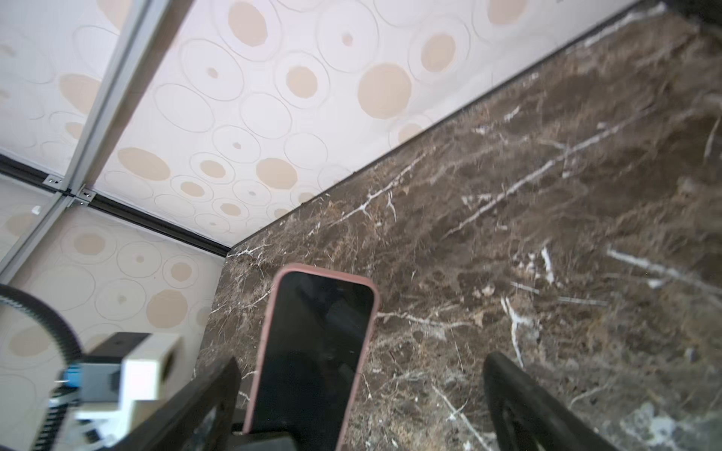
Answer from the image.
side offset the pink phone case seen at <297, 270>: Left by 41 millimetres
depth reading for the pink phone case seen at <297, 270>: 170 millimetres
